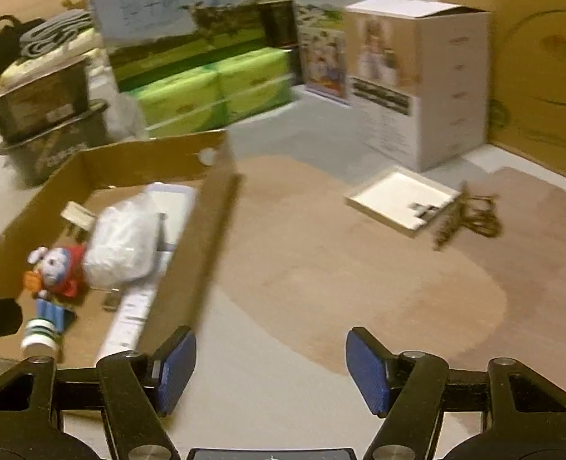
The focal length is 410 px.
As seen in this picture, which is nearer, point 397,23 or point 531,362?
point 531,362

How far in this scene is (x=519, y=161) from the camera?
0.455m

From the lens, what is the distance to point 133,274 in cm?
32.1

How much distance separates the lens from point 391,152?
0.489 m

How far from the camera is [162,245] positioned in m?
0.371

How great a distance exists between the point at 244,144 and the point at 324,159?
0.132 m

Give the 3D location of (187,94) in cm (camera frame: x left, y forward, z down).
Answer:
(14.2, 58.7, -20.2)

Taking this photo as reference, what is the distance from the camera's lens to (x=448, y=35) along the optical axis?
15.14 inches

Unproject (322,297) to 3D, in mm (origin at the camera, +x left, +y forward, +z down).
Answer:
(-32, 330, 54)

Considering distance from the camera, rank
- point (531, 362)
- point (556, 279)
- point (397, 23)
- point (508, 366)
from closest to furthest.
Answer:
point (508, 366) < point (531, 362) < point (556, 279) < point (397, 23)

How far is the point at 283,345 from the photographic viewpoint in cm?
29.5

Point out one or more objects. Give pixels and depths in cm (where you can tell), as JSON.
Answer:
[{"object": "white carton", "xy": [423, 73], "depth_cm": 39.3}, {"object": "white plastic bag", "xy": [125, 240], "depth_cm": 33.2}, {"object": "shallow cardboard tray", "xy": [211, 207], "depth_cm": 39.8}, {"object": "flat white box", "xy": [400, 199], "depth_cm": 42.0}, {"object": "white power strip", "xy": [131, 318]}, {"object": "brown tangled cord", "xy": [467, 215]}]

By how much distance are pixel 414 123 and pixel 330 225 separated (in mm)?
150

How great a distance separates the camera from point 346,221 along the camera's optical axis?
0.406 metres

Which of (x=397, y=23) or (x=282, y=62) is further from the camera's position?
(x=282, y=62)

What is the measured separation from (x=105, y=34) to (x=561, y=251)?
25.42 inches

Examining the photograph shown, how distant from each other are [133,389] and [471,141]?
506 mm

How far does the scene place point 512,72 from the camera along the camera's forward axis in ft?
1.375
